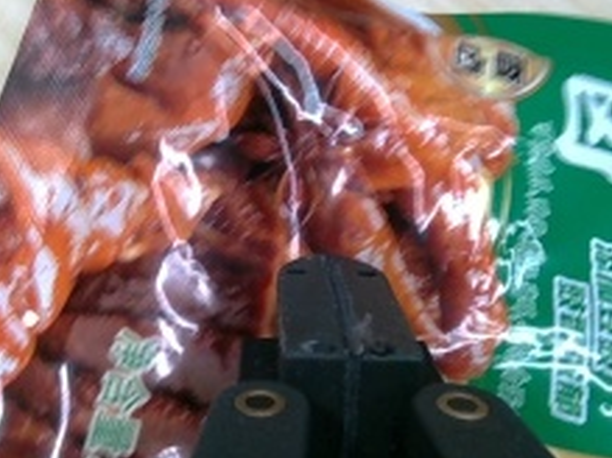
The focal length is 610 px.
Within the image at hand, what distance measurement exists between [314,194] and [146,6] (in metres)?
0.050

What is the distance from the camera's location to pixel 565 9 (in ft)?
0.547

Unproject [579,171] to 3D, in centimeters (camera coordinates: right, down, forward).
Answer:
(6.2, -1.3, 14.3)

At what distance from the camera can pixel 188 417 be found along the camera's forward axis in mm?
87

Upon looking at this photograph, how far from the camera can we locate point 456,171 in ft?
0.443

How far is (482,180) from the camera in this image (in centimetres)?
13.6

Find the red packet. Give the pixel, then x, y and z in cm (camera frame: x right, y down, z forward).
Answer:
(135,205), at (-2.7, -0.4, 9.5)

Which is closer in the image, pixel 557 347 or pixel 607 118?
pixel 557 347

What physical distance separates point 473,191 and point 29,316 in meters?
0.093

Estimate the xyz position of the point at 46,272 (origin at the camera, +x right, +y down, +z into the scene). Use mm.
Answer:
(-41, 7, 92)

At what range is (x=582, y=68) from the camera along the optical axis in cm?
15.5

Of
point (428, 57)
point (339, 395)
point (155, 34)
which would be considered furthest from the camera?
point (428, 57)

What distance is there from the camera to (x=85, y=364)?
86 mm

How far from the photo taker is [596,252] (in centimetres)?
13.6

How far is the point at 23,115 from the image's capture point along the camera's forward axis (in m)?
0.119

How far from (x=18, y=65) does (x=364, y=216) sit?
78mm

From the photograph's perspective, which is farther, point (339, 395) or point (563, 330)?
point (563, 330)
